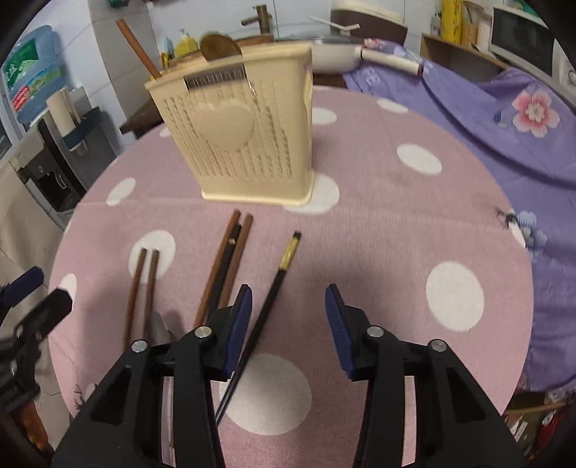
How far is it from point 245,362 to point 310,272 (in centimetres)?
9.3

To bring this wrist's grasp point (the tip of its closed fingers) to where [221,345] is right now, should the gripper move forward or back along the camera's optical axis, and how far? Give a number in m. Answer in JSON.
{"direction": "back", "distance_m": 0.057}

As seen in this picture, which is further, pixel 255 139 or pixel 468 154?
pixel 468 154

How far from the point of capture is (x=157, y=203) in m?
0.265

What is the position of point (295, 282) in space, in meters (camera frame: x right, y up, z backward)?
(0.006, -0.042, -0.183)

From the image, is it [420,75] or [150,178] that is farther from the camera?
[420,75]

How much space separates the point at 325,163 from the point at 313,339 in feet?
0.678

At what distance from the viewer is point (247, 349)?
152 millimetres

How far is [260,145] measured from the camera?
7.02 inches

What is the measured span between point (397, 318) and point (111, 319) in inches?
11.13

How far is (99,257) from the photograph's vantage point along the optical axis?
0.223 m

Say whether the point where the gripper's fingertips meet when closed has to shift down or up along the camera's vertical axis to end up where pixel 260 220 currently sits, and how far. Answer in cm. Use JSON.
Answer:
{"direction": "up", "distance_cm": 4.8}

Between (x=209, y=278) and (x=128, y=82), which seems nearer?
(x=209, y=278)

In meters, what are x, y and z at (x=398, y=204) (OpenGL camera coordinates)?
(0.122, 0.031, -0.220)

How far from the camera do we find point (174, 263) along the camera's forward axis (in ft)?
0.678

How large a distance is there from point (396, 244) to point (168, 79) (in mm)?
249

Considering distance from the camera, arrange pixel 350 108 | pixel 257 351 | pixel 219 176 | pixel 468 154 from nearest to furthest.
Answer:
pixel 257 351 → pixel 219 176 → pixel 468 154 → pixel 350 108

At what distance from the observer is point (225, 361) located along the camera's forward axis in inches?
2.61

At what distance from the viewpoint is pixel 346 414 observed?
0.115m

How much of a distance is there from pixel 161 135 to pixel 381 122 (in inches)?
18.07

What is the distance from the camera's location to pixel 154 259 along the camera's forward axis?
207mm

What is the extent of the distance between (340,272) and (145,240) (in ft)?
0.736

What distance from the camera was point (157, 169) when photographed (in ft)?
1.046

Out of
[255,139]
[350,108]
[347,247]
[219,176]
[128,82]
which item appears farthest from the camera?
[128,82]

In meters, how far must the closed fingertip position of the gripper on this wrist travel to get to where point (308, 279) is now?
0.057

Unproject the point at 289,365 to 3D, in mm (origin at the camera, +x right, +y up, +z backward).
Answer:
(1, -99, -144)

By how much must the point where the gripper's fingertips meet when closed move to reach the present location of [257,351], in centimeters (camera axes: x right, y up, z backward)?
(-2.4, -5.5, -2.3)
